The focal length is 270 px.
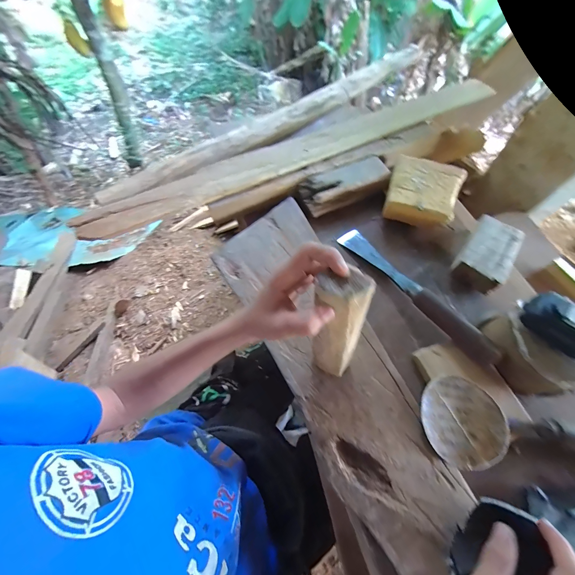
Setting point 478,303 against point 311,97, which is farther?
point 311,97

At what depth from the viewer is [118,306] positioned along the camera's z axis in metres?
1.251

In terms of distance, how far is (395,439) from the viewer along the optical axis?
302mm

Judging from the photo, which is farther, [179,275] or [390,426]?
[179,275]

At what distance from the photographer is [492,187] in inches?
26.37

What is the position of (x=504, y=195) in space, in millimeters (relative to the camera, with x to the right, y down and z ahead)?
(509, -216, 644)

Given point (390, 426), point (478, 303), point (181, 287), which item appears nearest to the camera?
point (390, 426)

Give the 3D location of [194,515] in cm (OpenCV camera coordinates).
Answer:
(-8.4, 20.4, 24.5)

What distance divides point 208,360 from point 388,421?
21.5cm

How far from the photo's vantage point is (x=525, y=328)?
0.305 meters

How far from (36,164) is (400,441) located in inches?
108.74

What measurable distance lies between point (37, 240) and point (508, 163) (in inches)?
98.37

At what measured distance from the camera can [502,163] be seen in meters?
0.631

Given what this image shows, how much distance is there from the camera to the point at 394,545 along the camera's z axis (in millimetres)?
262

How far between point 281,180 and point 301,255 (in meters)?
0.293

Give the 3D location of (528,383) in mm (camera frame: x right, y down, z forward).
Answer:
(297, 118, 337)

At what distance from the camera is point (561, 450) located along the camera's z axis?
0.306m

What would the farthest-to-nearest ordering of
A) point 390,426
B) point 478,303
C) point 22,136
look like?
point 22,136 → point 478,303 → point 390,426

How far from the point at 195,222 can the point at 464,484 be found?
2102 millimetres

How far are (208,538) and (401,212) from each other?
0.474 metres

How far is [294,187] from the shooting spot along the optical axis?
1.555ft

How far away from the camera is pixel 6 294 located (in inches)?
54.07

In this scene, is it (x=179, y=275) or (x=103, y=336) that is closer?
(x=103, y=336)
